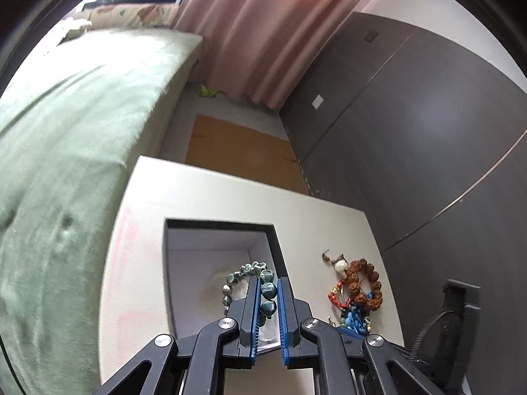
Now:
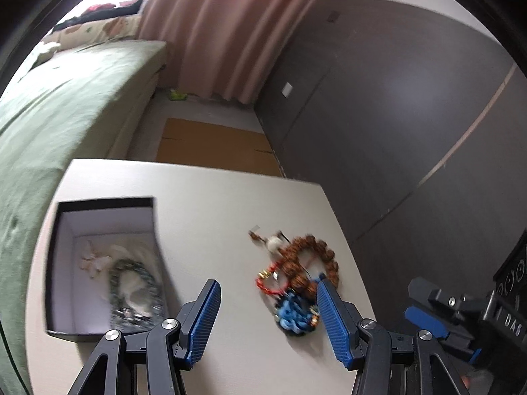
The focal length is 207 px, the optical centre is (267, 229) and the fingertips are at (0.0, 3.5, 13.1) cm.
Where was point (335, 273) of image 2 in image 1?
[379, 291]
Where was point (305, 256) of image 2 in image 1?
[358, 276]
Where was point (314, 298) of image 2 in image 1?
[368, 310]
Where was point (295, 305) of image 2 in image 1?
[356, 316]
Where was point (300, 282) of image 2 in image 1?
[362, 298]
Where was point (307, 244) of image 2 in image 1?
[361, 266]
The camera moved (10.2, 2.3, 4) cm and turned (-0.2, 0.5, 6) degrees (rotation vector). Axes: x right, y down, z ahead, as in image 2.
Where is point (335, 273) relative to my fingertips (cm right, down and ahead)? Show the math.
Same point in image 1: (379, 291)
Lens distortion: too large to triangulate
Depth ~ 25.5 cm
Right of the camera ~ 8.8 cm
Down from the camera ~ 5.7 cm
From the fingertips = (right, down, depth) - fingertips = (8.8, 5.7, 25.5) - (0.0, 3.5, 13.1) = (8.8, 2.2, 12.4) cm
Between the fingers? no
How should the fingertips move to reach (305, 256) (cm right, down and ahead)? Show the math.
Same point in image 1: (358, 276)
Lens distortion: too large to triangulate
Depth ~ 27.3 cm
Right of the camera = (x - centre x) * depth / focal length = (305 - 267) * 27.3 / 207 = 5.0 cm
Down from the camera = (y - centre y) * depth / focal length = (256 - 229) * 27.3 / 207 = 3.6 cm
From the fingertips = (right, down, depth) - fingertips = (5.0, 3.6, 27.3) - (0.0, 3.5, 13.1) = (5.0, 0.1, 14.2) cm
Between the fingers? no
